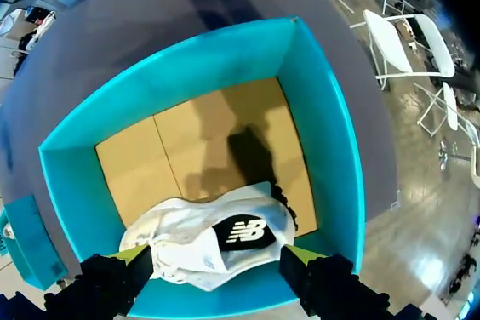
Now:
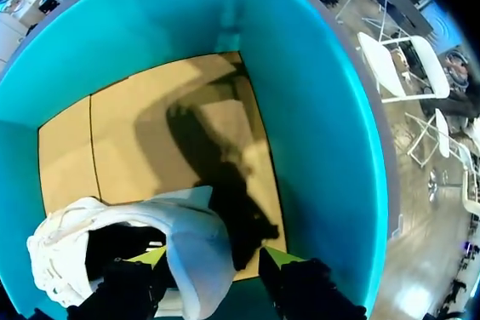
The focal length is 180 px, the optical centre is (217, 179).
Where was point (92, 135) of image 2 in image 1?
[165, 148]
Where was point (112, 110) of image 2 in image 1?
[180, 128]
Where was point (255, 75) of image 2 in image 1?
[291, 103]
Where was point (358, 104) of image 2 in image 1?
[350, 161]
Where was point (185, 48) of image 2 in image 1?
[234, 79]
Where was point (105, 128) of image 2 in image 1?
[177, 144]
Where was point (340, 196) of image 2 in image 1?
[341, 193]
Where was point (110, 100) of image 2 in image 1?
[175, 120]
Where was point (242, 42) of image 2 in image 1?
[280, 72]
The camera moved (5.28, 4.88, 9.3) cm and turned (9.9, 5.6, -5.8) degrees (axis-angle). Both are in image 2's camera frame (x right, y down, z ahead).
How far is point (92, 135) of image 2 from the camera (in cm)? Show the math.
In image 1: (165, 148)
Lens distortion: too large to triangulate
Estimated depth ≈ 19.2 cm
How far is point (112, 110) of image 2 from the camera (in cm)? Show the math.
In image 1: (180, 128)
Lens distortion: too large to triangulate
Estimated depth ≈ 19.1 cm
